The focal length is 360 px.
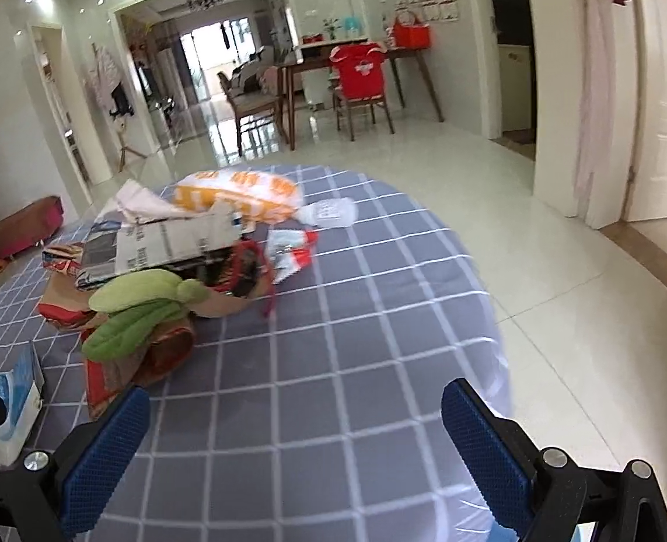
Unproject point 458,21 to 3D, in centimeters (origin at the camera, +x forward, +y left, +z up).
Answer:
(217.7, -102.2, 192.2)

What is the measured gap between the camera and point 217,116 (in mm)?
4616

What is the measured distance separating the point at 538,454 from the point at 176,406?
16.4 centimetres

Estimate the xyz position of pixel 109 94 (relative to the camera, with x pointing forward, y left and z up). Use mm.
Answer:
(3175, 2492, 2078)

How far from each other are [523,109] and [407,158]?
1.24 m

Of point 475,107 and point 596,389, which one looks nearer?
point 596,389

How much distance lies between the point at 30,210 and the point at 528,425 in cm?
354.3

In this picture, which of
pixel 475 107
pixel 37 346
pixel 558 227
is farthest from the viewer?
pixel 475 107

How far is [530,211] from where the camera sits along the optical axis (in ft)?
5.30

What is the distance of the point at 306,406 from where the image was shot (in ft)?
0.52

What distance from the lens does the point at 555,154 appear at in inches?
57.46

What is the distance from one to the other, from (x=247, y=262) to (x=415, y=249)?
0.12 meters

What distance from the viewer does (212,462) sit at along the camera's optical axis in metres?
0.14

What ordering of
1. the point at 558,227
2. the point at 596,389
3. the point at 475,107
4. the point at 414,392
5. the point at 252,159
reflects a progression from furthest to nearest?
the point at 252,159
the point at 475,107
the point at 558,227
the point at 596,389
the point at 414,392

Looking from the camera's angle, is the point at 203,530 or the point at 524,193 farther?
the point at 524,193

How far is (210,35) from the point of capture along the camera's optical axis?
4.27 meters

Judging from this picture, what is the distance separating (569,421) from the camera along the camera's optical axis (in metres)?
0.76

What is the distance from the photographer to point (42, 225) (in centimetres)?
230.9

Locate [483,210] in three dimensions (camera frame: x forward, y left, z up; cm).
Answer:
(167.3, -75.2, 30.0)

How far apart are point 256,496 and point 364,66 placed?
2876 millimetres

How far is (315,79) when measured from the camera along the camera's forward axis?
3.92 meters

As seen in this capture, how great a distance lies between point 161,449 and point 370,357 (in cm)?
11.3

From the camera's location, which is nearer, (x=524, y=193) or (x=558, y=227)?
(x=558, y=227)
